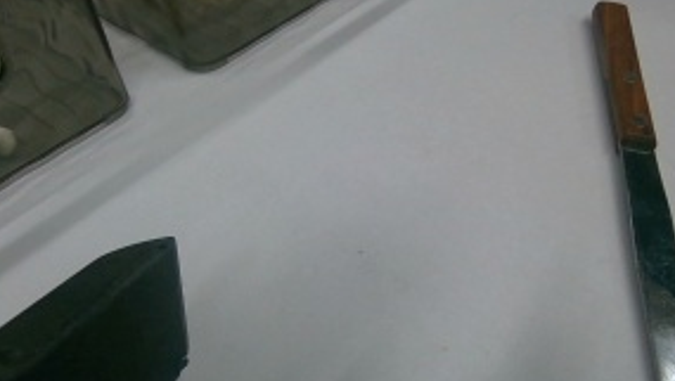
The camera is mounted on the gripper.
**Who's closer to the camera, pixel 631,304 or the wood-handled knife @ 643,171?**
Pixel 631,304 is closer to the camera.

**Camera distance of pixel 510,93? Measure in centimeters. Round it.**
About 21 cm.

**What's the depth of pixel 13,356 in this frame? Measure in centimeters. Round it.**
Around 6 cm.

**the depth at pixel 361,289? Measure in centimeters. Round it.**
That's 15 cm.

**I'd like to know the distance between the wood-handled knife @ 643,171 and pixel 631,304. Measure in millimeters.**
Roughly 53 mm in a straight line.

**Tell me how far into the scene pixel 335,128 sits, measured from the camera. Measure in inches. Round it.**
It's 8 in away.

